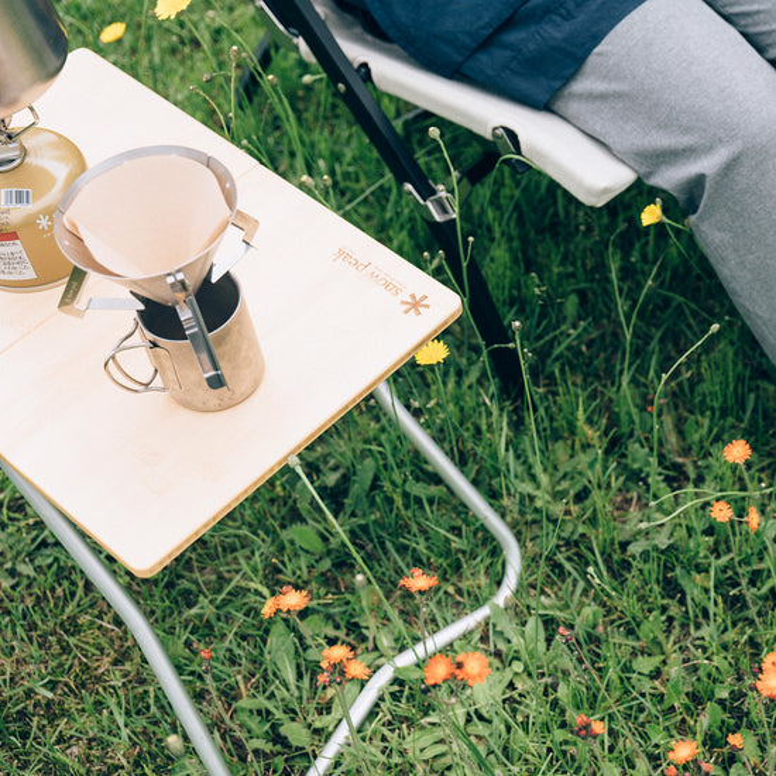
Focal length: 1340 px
The stainless steel mug is roughly 7.8 cm across.
A gripper closing on the white paper coffee filter needs an opening of about 9.9 cm.
In reality, the metal dripper stand at (153,236) is 12.8 cm wide.
